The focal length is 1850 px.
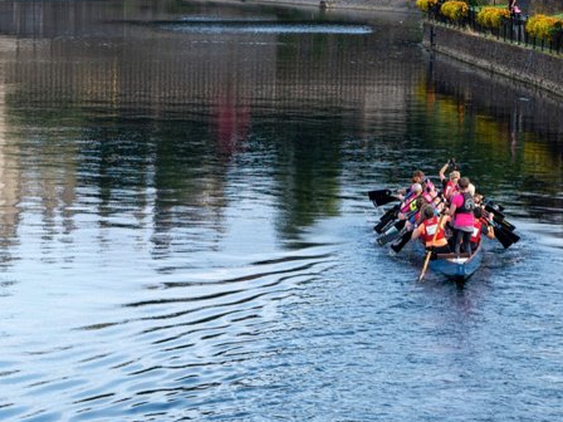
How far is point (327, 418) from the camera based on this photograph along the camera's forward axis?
87.5 feet

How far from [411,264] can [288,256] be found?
2536 mm

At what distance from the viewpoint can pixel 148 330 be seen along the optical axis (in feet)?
102

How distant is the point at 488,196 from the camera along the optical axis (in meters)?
47.6

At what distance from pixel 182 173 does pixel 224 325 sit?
19.2m

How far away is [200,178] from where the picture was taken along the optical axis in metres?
49.6

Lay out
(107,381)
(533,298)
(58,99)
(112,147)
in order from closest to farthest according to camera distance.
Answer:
(107,381), (533,298), (112,147), (58,99)

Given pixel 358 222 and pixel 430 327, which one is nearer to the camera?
pixel 430 327

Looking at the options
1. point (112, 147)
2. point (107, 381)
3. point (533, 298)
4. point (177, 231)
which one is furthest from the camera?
point (112, 147)

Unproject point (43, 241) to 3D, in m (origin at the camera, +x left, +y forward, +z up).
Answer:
(5.04, 39.02, -0.65)

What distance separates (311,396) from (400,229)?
40.0 feet

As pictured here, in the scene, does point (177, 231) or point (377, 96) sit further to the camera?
point (377, 96)

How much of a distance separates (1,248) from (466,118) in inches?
1292

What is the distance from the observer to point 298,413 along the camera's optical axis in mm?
26867

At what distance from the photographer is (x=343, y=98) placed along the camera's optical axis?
76.3m

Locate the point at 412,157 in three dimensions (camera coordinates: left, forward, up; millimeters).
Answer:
(-3941, 55531, 1603)

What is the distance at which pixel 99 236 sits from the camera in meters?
39.8

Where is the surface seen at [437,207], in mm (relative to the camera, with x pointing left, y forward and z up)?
(-3275, 38750, 66)

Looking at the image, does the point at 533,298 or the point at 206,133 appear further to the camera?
the point at 206,133

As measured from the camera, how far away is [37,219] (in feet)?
138

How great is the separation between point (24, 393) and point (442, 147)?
32.8 meters

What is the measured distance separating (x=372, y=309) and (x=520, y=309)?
272cm

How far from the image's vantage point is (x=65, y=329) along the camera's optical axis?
31.1 metres
